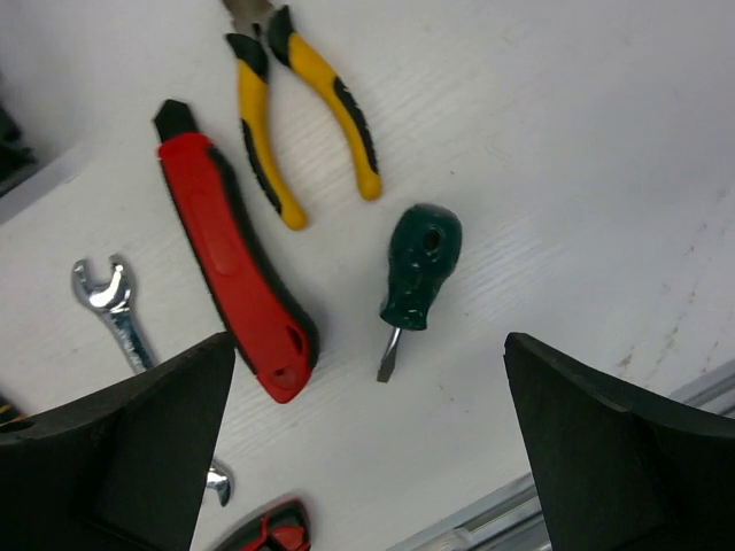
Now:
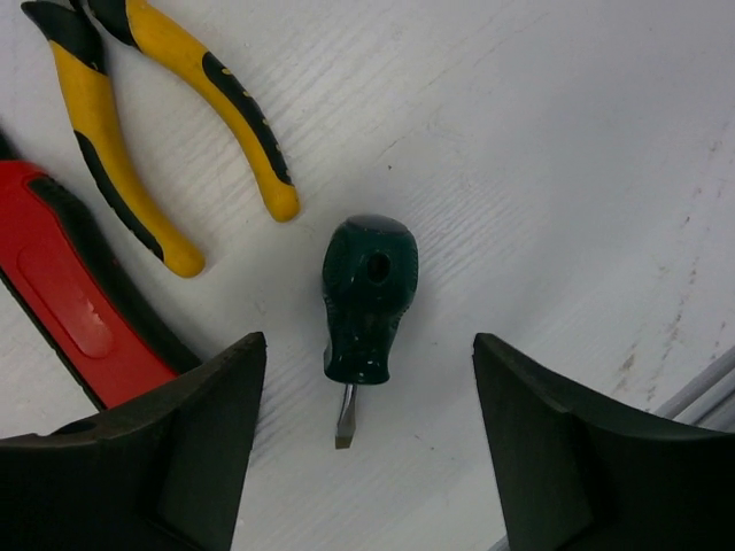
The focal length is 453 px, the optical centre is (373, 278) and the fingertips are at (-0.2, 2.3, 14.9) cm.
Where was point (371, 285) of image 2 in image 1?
[424, 253]
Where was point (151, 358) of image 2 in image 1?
[260, 282]
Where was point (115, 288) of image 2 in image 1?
[245, 229]
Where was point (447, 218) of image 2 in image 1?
[489, 218]
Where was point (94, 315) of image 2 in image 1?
[229, 245]
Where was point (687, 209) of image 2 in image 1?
[692, 240]
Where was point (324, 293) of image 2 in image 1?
[390, 255]
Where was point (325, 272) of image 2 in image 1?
[393, 240]
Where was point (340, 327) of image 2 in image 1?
[397, 282]
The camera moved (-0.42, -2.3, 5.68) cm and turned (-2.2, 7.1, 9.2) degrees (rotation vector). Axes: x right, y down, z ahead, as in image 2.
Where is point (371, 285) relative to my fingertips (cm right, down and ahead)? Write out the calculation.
In image 1: (424, 253)
Lens distortion: small
With the camera's turn undone = (424, 253) rotated by (2.2, -7.1, -9.2) degrees = (362, 232)
Parallax in y = 232 - 285 = -53 px
Pixels from centre = 232 - 278 = -46 px
Depth = (focal length · move down - pixels from centre · move ahead) / parallax = (453 · (-2.3) - (-46) · 5.68) / (-53) = (-1041.9 - (-261.28)) / (-53) = -780.62 / (-53) = 14.7 cm
Right of the camera = (x - centre x) · depth / focal length = (371 - 373) · 14.7 / 453 = -0.1 cm
Down from the camera = (y - centre y) · depth / focal length = (285 - 278) · 14.7 / 453 = 0.2 cm
Offset = (right, down, depth) - fingertips = (-0.1, 0.2, 14.7) - (-0.2, 2.3, 14.9) = (0.1, -2.1, -0.2) cm
Between the fingers? maybe
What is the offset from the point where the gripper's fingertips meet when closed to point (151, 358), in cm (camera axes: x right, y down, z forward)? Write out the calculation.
In image 1: (260, 282)
Lens distortion: small
With the camera's turn undone = (260, 282) rotated by (2.2, -7.1, -9.2) degrees = (199, 288)
Parallax in y = 288 - 358 = -70 px
Pixels from centre = 288 - 278 = 10 px
Depth = (focal length · move down - pixels from centre · move ahead) / parallax = (453 · (-2.3) - 10 · 5.68) / (-70) = (-1041.9 - 56.8) / (-70) = -1098.7 / (-70) = 15.7 cm
Right of the camera = (x - centre x) · depth / focal length = (151 - 373) · 15.7 / 453 = -7.7 cm
Down from the camera = (y - centre y) · depth / focal length = (358 - 278) · 15.7 / 453 = 2.8 cm
Offset = (right, down, depth) - fingertips = (-7.7, 2.8, 15.7) - (-0.2, 2.3, 14.9) = (-7.5, 0.5, 0.8) cm
Between the fingers? no
